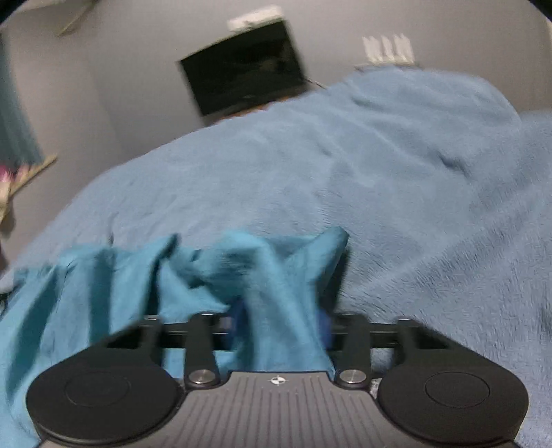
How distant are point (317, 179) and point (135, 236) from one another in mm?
305

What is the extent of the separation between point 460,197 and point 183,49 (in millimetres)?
1952

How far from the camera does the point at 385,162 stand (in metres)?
0.298

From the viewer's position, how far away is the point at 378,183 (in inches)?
10.80

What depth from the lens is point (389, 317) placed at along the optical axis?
15.7 cm

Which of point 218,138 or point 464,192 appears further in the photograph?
point 218,138

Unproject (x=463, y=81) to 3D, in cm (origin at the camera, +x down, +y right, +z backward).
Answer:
(-33.3, 39.1, -36.3)

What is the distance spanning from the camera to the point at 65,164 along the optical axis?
4.998ft

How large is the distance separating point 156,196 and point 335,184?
35.8 cm

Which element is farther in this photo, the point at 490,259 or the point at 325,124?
the point at 325,124

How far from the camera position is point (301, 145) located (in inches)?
17.06

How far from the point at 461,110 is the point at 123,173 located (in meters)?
0.931

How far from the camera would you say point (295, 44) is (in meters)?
1.253

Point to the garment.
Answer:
[121, 286]

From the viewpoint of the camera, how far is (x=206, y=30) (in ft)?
4.129

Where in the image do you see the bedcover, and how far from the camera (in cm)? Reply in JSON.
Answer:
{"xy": [414, 207], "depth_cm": 22.5}

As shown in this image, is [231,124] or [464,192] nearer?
[464,192]

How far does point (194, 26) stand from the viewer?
1.240 meters

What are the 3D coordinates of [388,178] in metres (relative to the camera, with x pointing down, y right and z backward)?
(-0.068, 0.125, -0.272)
